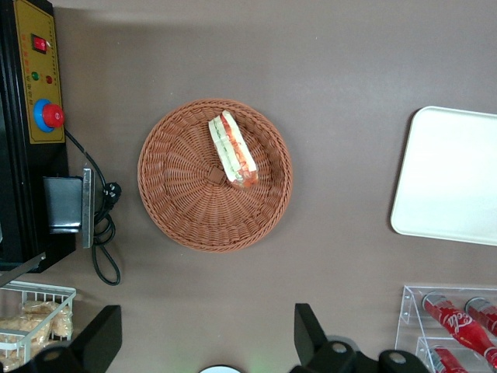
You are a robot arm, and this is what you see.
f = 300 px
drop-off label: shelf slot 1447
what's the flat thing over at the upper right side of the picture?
a white rectangular tray
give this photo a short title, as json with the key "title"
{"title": "wrapped sandwich in a round wicker basket"}
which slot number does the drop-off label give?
the label gives shelf slot 1447.
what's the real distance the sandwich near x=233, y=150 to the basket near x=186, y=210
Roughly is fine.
about 7 inches
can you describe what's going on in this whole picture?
a grey surface is seen from above, with a round brown wicker basket in the middle holding a wrapped sandwich. a plain white tray sits on the right, with red bottles in a clear container below it. on the left there's a black machine with a yellow control panel and a cable, plus a white wire basket of wrapped food, and dark gripper parts show along the bottom edge.
